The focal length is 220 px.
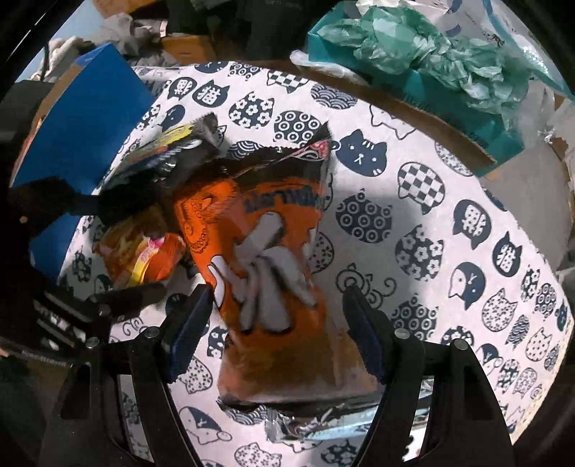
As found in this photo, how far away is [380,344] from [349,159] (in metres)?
0.128

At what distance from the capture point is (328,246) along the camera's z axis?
0.497 ft

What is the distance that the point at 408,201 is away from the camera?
140 mm

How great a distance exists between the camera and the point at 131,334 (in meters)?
0.152

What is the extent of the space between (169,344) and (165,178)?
0.253 feet

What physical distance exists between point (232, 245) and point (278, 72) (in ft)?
0.572

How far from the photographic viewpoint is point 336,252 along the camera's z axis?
0.492 ft

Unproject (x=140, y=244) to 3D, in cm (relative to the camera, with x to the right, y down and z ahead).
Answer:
(-8.4, 0.7, 11.8)

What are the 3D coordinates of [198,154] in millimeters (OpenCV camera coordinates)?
(-40, -39, 101)

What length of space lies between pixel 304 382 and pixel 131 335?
0.538 ft

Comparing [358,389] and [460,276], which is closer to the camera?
[358,389]

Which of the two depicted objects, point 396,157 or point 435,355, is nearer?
point 435,355

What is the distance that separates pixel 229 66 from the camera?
182 mm

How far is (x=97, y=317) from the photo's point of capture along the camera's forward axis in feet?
0.256

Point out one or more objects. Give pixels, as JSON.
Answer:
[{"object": "silver packet", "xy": [323, 423]}, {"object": "large orange bag", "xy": [272, 280]}]

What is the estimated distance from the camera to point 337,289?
14.6 centimetres

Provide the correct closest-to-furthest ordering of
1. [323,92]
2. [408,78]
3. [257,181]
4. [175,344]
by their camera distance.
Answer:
[175,344], [257,181], [323,92], [408,78]

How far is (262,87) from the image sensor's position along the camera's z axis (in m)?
0.170
